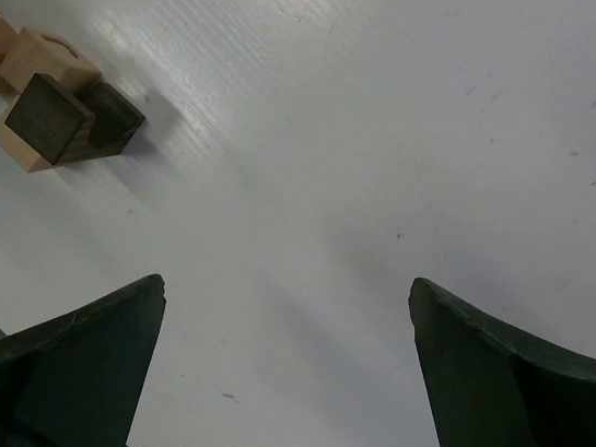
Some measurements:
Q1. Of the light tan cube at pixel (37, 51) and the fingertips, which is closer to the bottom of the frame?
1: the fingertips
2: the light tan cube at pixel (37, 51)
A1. 1

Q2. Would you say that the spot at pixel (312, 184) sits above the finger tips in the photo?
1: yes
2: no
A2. 1

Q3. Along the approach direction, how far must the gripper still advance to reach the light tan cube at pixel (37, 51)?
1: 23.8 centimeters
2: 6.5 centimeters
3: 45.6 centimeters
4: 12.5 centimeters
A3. 4

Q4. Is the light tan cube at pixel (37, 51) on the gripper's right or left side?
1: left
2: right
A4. 1

